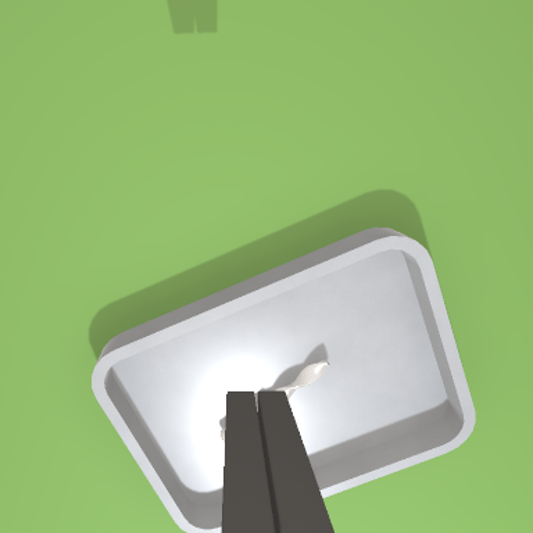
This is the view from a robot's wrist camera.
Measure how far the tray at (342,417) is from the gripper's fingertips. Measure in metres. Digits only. 0.149
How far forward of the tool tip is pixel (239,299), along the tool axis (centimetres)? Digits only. 8.9
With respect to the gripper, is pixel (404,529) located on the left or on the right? right
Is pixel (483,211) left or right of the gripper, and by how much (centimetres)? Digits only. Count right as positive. 12.5
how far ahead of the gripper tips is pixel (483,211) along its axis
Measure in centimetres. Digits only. 11.0
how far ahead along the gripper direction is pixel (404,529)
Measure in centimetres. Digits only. 11.4
